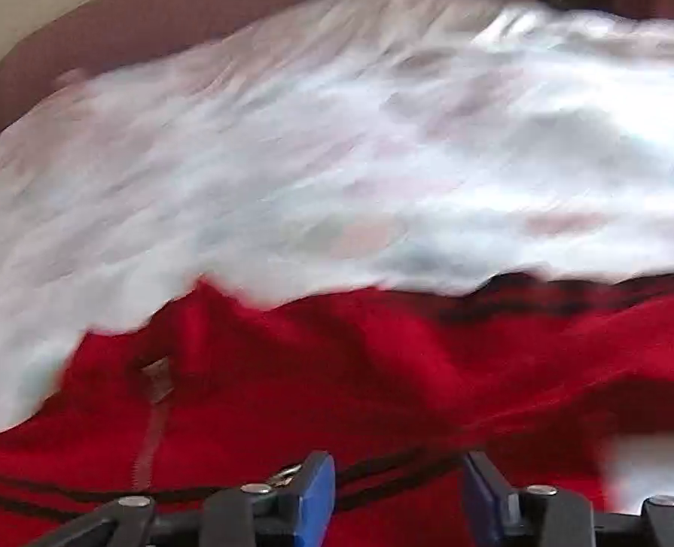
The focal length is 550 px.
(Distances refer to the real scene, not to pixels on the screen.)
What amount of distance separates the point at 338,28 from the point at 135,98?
1.851ft

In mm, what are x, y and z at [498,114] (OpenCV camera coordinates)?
(190, -196, 639)

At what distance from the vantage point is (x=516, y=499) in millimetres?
91

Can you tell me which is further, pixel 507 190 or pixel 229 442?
pixel 507 190

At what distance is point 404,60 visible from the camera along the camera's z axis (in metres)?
1.133

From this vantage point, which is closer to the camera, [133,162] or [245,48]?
[133,162]

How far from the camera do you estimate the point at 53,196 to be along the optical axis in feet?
4.065

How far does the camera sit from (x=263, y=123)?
3.297ft

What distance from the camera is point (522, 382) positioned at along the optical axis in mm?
261

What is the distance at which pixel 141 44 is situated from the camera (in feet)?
5.342

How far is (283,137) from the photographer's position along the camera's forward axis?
0.848 meters

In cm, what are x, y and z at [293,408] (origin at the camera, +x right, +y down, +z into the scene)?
(-2.6, 7.8, 31.6)

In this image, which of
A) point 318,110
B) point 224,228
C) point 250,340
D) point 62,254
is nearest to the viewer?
point 250,340

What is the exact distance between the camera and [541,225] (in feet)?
1.317

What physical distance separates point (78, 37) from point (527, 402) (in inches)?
75.97

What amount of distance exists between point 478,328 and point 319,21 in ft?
4.336

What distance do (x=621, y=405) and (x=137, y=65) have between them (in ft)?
5.380
